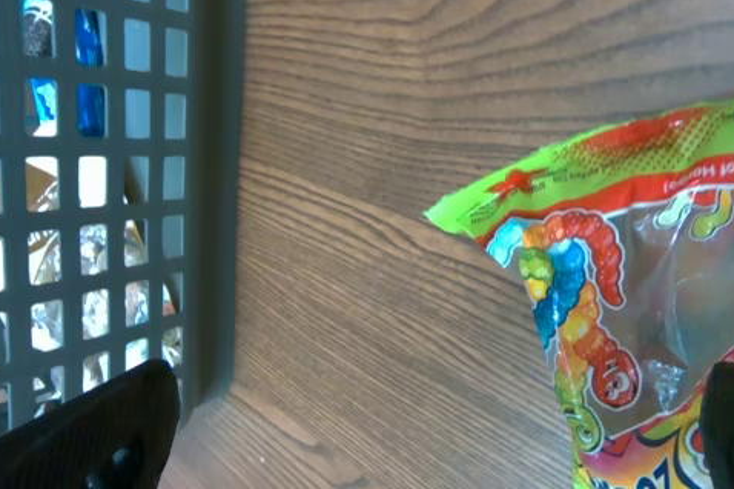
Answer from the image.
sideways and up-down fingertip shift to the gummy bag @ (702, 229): 7.3 cm right, then 0.9 cm up
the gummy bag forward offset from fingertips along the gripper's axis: 4.8 cm
